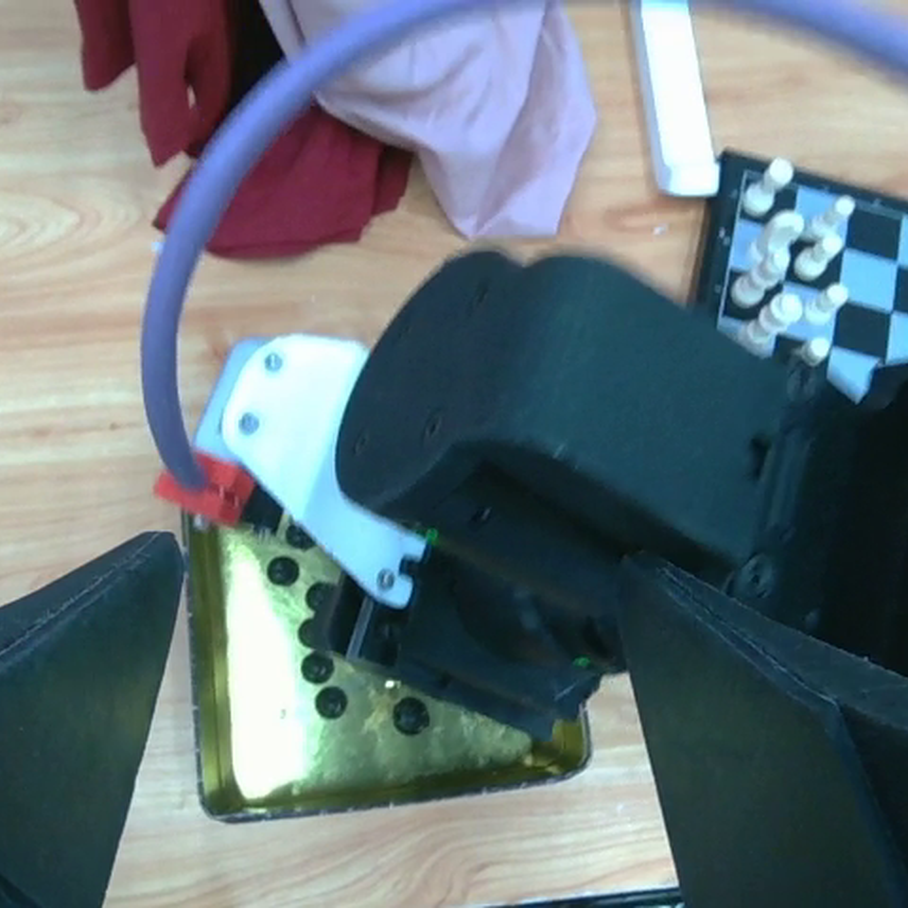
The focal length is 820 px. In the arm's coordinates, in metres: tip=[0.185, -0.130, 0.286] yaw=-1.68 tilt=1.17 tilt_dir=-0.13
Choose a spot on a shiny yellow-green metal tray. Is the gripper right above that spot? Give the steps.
Shiny yellow-green metal tray: pixel (305, 746)
Spot straight below the gripper: (379, 620)
Gap right in the image ≈ -0.029 m
Gap up in the image ≈ -0.041 m
Image right, in the arm's axes = (cos(yaw), sin(yaw)) = (cos(-1.68), sin(-1.68)) = (-0.109, -0.994)
Image up, in the arm's axes = (-sin(yaw), cos(yaw)) = (0.994, -0.109)
Move = gap right × image right + gap up × image up = -0.029 × (-0.109, -0.994) + (-0.041) × (0.994, -0.109) = (-0.038, 0.033) m
Target = tip + move = (0.185, -0.130) + (-0.038, 0.033) = (0.147, -0.097) m
Length of the move = √((-0.038)² + 0.033²) = 0.050 m
Lined up (within 0.02 m)? 0.050 ≥ 0.02, so no
